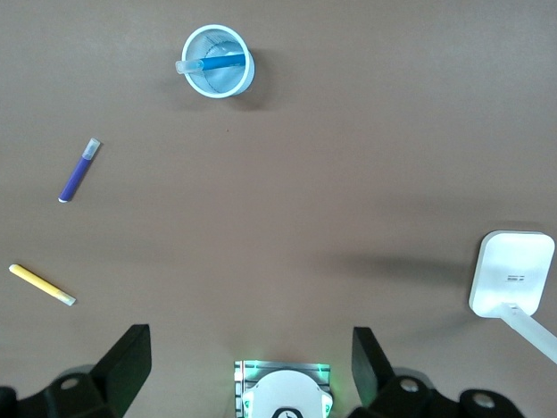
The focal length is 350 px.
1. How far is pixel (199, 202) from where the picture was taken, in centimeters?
about 61.3cm
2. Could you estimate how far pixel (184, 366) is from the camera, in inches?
about 28.3in
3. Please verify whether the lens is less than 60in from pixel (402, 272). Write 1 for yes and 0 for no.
1
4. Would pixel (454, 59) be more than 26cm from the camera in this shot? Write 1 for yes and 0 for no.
1
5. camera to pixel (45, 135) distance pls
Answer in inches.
about 23.1in
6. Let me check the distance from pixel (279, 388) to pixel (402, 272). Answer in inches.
about 12.6in
